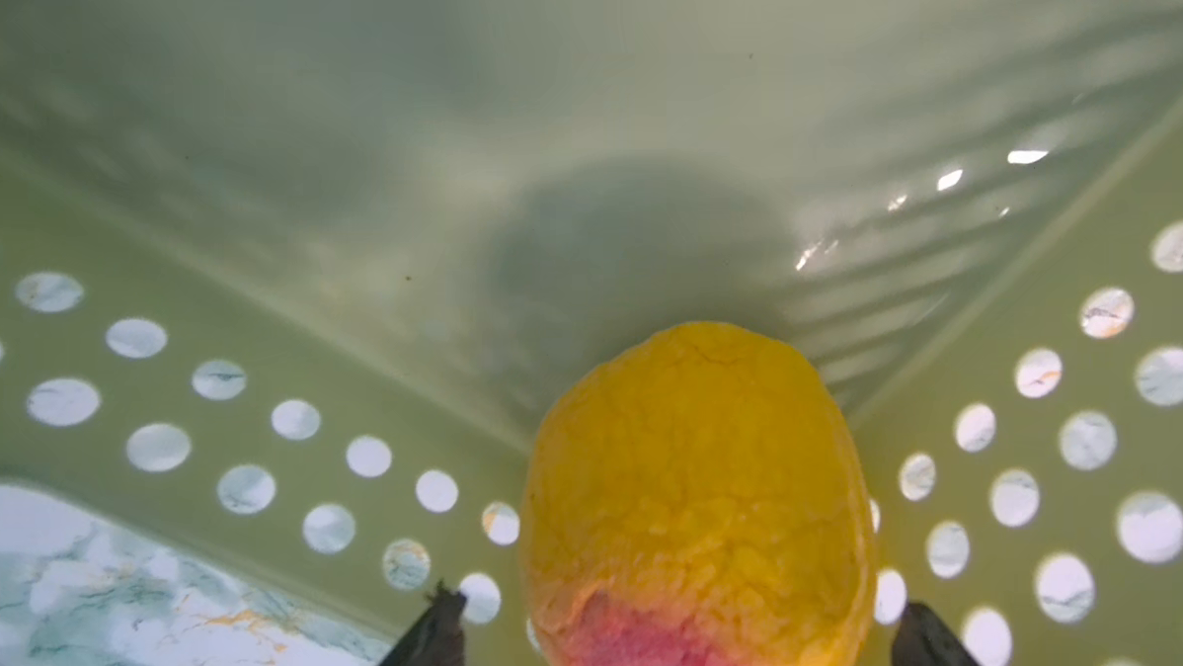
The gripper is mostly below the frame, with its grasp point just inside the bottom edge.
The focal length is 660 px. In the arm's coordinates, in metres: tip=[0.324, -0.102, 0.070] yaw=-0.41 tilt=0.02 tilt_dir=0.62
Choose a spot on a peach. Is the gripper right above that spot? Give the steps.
Peach: pixel (696, 528)
Where the gripper would land: (665, 565)
Offset right in the image ≈ 0.005 m
Offset up in the image ≈ 0.004 m
Image right, in the arm's axes = (cos(yaw), sin(yaw)) = (cos(-0.41), sin(-0.41)) = (0.917, -0.399)
Image up, in the arm's axes = (-sin(yaw), cos(yaw)) = (0.399, 0.917)
Move = offset right × image right + offset up × image up = 0.005 × (0.917, -0.399) + 0.004 × (0.399, 0.917) = (0.006, 0.002) m
New position = tip + move = (0.324, -0.102) + (0.006, 0.002) = (0.330, -0.100) m
Distance to move = √(0.006² + 0.002²) = 0.006 m
Lined up (within 0.02 m)? 0.006 < 0.02, so yes
